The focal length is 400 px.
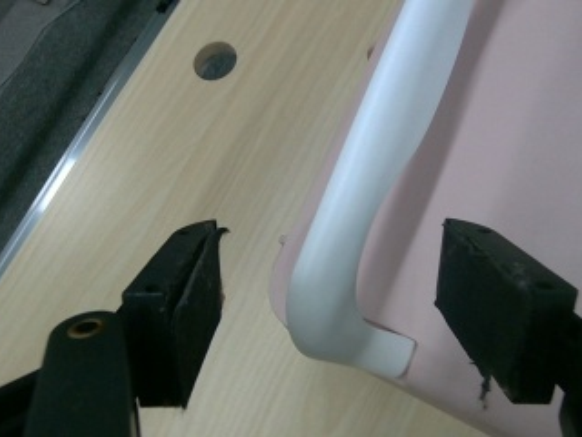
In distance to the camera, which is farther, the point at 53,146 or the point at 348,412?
the point at 53,146

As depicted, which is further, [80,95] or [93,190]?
[80,95]

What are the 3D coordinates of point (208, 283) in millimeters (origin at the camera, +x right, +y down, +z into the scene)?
(-19, 15, 91)

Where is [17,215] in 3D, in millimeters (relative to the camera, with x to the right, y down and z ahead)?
(-828, -8, 1206)

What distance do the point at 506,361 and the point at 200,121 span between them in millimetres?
389

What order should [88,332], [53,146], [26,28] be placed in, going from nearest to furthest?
[88,332], [53,146], [26,28]

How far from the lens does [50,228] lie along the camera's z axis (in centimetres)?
41.6

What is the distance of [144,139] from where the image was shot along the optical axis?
423 millimetres

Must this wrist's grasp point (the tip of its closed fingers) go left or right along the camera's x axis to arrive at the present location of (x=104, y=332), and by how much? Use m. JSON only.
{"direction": "left", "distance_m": 0.044}

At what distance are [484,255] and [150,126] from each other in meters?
0.407

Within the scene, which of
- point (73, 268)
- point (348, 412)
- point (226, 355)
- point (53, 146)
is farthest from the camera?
point (53, 146)

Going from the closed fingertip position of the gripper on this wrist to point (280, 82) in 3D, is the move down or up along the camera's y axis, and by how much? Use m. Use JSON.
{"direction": "up", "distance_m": 0.148}

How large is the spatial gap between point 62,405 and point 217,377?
314mm

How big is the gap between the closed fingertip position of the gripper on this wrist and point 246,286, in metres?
0.259

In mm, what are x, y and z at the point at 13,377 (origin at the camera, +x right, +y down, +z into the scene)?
(-263, 151, 377)

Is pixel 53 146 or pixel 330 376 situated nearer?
pixel 330 376

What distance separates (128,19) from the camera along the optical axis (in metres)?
1.334

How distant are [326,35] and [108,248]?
314 mm

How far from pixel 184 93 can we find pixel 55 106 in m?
1.101

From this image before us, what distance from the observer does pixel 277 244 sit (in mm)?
365

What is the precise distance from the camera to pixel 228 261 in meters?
0.370

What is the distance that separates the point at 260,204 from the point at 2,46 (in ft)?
4.999

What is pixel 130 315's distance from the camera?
0.071 metres

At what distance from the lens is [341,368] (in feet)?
1.073

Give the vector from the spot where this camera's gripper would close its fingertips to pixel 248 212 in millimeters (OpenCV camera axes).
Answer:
(-53, -14, 267)

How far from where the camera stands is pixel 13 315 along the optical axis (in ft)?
1.299

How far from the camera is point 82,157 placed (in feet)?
1.415
